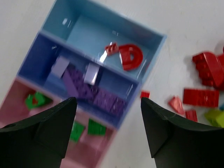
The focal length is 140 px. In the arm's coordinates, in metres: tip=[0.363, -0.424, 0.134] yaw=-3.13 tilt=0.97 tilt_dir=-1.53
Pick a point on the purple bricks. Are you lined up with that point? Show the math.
Purple bricks: pixel (101, 100)
Where the gripper would land if it went straight down: (111, 99)
Offset right in the picture ≈ -0.017 m
Offset up in the picture ≈ -0.001 m
Picture right, in the arm's axes = (cos(yaw), sin(yaw)) = (cos(-3.13), sin(-3.13)) = (-1.000, -0.012)
Picture up, in the arm's axes = (-sin(yaw), cos(yaw)) = (0.012, -1.000)
Move = offset right · picture right + offset up · picture up = -0.017 · (-1.000, -0.012) + (-0.001) · (0.012, -1.000) = (0.017, 0.001) m
New position = tip + move = (0.363, -0.424) + (0.017, 0.001) = (0.380, -0.423) m
Distance to move = √(0.017² + 0.001²) = 0.017 m
Lined up (within 0.02 m)? 0.017 < 0.02, so yes
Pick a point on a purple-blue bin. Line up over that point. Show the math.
Purple-blue bin: pixel (35, 59)
Where the gripper would land if it went straight down: (111, 99)
Offset right in the picture ≈ -0.118 m
Offset up in the picture ≈ 0.063 m
Picture right, in the arm's axes = (cos(yaw), sin(yaw)) = (cos(-3.13), sin(-3.13)) = (-1.000, -0.012)
Picture up, in the arm's axes = (-sin(yaw), cos(yaw)) = (0.012, -1.000)
Move = offset right · picture right + offset up · picture up = -0.118 · (-1.000, -0.012) + 0.063 · (0.012, -1.000) = (0.119, -0.062) m
New position = tip + move = (0.363, -0.424) + (0.119, -0.062) = (0.482, -0.486) m
Distance to move = √(0.119² + (-0.062)²) = 0.134 m
Lined up to begin with (within 0.02 m)? 0.134 ≥ 0.02, so no
